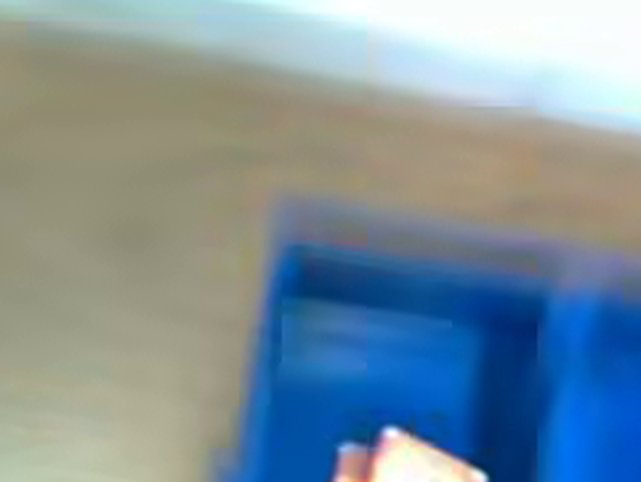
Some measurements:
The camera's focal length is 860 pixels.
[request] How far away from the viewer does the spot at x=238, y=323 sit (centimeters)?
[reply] Estimated at 33.6 centimeters.
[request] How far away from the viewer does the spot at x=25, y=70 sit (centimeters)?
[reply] Estimated at 36.5 centimeters.
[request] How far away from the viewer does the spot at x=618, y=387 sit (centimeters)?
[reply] Estimated at 34.3 centimeters.
